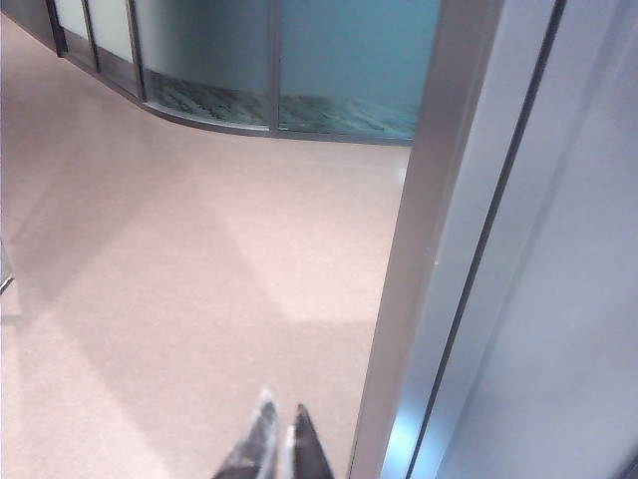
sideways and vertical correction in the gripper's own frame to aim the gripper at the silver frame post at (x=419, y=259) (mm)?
right: 63 mm, down: 64 mm
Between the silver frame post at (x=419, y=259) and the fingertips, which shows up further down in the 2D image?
the fingertips
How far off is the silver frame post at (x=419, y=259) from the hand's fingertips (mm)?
193 mm
